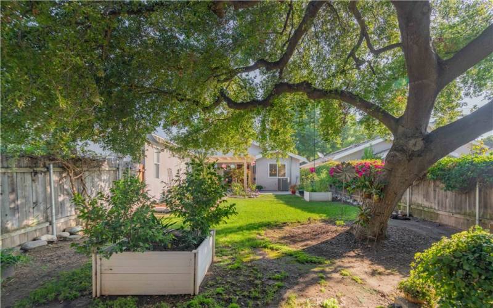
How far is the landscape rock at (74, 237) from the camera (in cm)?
568.0
